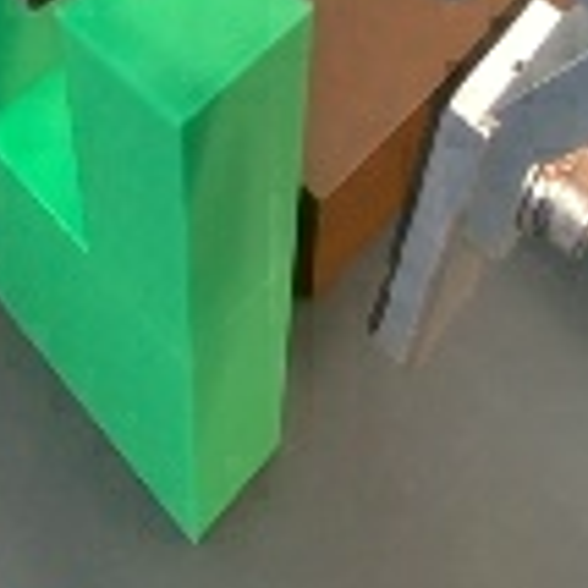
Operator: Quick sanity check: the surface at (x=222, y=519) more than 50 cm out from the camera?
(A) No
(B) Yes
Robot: (A) No
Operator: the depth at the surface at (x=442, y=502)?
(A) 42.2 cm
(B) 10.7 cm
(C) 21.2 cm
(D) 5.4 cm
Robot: (C) 21.2 cm
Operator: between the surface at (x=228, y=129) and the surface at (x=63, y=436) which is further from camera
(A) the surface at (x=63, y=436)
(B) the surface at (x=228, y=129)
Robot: (A) the surface at (x=63, y=436)
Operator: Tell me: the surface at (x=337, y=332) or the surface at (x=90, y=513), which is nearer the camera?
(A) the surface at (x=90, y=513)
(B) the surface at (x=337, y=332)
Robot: (A) the surface at (x=90, y=513)
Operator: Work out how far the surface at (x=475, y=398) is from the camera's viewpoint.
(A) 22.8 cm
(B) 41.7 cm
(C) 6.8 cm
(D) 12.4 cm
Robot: (A) 22.8 cm
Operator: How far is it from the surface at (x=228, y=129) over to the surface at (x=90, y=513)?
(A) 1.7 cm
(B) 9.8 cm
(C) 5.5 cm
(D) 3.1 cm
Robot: (B) 9.8 cm
